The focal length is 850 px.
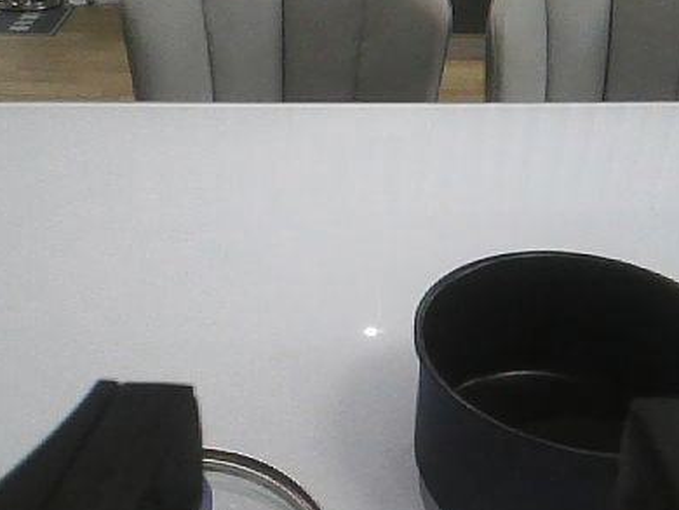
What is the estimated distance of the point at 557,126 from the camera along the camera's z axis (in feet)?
2.887

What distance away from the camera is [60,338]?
0.555m

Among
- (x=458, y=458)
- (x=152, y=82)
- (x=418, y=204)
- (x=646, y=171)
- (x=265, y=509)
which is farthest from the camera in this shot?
(x=152, y=82)

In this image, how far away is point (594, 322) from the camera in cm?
48.6

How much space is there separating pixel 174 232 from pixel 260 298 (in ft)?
0.381

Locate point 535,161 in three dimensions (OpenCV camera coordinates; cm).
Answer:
(18.8, -9.0, 80.7)

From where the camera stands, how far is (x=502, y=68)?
1268 mm

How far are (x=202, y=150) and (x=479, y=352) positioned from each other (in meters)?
0.394

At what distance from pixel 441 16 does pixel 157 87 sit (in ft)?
1.409

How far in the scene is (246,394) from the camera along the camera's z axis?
0.510 meters

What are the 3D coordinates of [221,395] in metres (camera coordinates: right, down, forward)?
(-0.068, 0.082, 0.508)

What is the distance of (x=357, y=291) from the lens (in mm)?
606

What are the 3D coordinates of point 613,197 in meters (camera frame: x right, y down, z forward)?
(0.244, -0.051, 0.744)

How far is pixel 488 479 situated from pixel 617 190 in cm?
44.8

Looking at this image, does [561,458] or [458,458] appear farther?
[458,458]

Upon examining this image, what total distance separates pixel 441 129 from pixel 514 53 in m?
0.474

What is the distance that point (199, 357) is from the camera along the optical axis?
0.539 metres

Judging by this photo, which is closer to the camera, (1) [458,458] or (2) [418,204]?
(1) [458,458]

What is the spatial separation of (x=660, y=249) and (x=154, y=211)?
408 millimetres

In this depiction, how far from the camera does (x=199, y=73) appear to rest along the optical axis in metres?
1.319

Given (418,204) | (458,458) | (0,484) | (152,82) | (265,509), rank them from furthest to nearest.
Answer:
1. (152,82)
2. (418,204)
3. (265,509)
4. (458,458)
5. (0,484)

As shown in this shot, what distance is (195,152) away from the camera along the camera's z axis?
79.7cm
